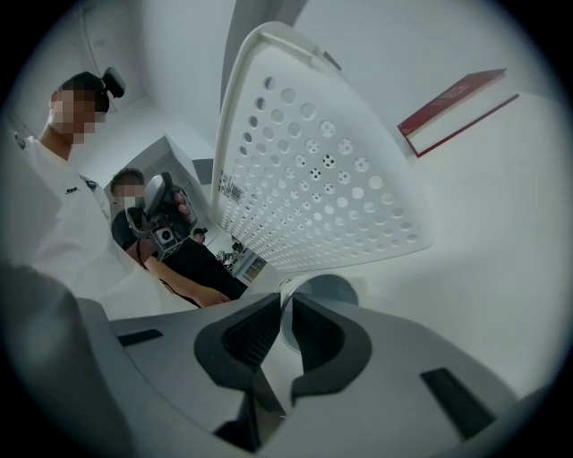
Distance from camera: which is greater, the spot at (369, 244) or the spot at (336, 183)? Probably the spot at (369, 244).
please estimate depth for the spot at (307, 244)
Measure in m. The camera is 0.178 metres from the spot at (307, 244).
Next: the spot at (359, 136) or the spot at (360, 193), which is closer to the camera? I'd say the spot at (359, 136).
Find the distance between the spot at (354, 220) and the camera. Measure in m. Roughly 0.113 metres.
